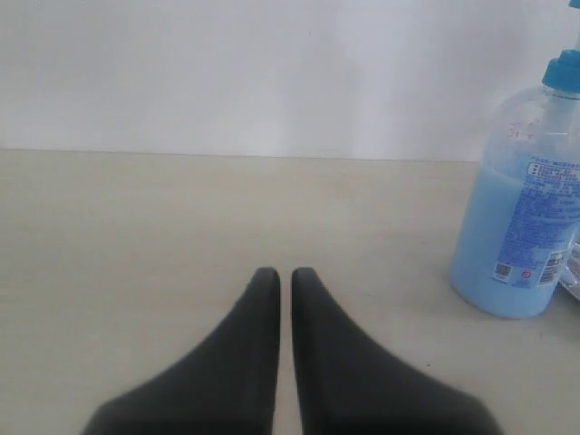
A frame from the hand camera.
(1) The spot at (381, 263) — depth? Round it.
Solution: The camera is 47cm from the spot at (381, 263).
(2) How far is the spot at (154, 309) from me, looking through this camera? Round it.
Solution: Roughly 39cm.
(3) Find the distance between the spot at (93, 64) and the camera. Round it.
Solution: About 60cm.
(4) What's the distance to the spot at (280, 84) from the camera position? Round it.
Solution: That's 63cm.
(5) Which is the more faraway one, the spot at (182, 136) or the spot at (540, 275)?
Solution: The spot at (182, 136) lies farther out.
